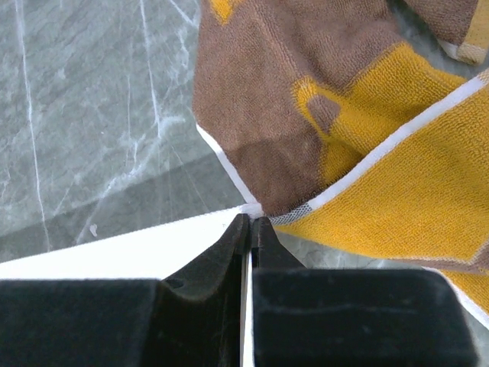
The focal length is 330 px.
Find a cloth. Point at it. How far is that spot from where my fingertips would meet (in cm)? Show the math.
Where the fingertips would meet: pixel (253, 223), depth ≈ 14.9 cm
Cloth: pixel (401, 162), depth ≈ 15.7 cm
Forward = object depth - fingertip depth = 15.7 - 14.9 = 0.8 cm
Right of the fingertips ≈ 7.0 cm
Down from the fingertips ≈ -2.8 cm
Total distance = sqrt(forward^2 + right^2 + down^2) = sqrt(0.8^2 + 7.0^2 + (-2.8)^2) = 7.6 cm
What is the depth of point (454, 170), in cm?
15.1
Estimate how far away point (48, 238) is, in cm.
27.2
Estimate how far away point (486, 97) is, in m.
0.138
